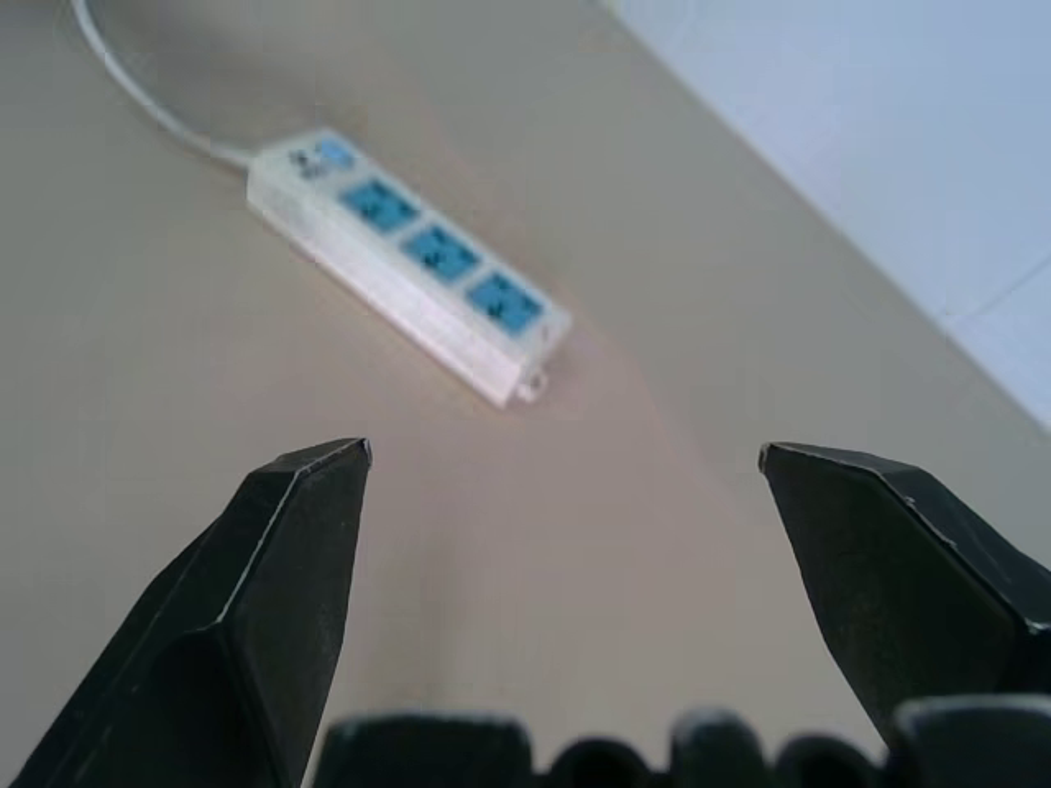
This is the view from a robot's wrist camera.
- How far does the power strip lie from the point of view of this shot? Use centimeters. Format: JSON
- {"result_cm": 29.2}
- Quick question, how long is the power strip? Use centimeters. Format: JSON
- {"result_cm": 16.1}
